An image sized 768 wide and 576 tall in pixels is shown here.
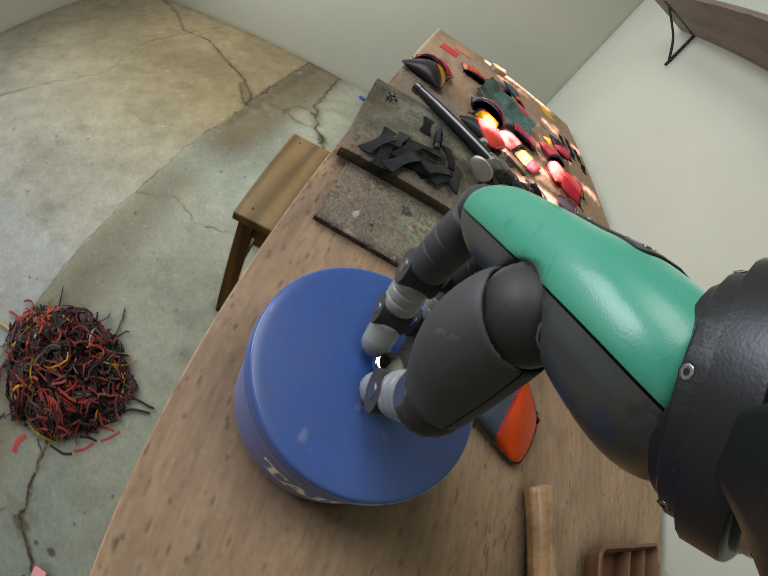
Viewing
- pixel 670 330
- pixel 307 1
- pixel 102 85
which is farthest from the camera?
pixel 307 1

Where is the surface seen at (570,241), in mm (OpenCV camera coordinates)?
(48, -12, 87)

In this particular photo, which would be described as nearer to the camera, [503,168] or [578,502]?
[578,502]

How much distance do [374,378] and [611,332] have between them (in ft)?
0.426

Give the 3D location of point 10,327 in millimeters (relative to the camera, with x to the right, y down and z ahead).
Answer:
(-954, 101, 611)

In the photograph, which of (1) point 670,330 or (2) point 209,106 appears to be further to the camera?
(2) point 209,106

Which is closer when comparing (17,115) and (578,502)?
(578,502)

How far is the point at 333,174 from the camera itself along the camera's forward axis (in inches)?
17.28

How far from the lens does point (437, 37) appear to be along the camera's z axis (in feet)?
3.832

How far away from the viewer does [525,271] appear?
9.5cm

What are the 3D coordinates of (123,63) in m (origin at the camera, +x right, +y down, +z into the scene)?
(-1.245, -1.073, 1.255)

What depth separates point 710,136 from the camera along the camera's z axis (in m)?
0.685

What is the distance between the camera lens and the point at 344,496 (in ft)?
0.582

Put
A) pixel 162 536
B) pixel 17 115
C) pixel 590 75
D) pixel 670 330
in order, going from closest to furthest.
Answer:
pixel 670 330 < pixel 162 536 < pixel 17 115 < pixel 590 75

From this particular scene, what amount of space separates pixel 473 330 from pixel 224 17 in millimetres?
2698

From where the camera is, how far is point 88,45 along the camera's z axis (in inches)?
47.07

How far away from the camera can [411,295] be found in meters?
0.199

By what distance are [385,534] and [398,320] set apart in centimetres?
17.9

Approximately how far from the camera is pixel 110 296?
2.699 feet

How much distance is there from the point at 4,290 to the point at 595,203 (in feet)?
5.638

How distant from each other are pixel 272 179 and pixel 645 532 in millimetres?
949

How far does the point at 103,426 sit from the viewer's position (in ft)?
2.172

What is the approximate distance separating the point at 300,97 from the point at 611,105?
148.4cm
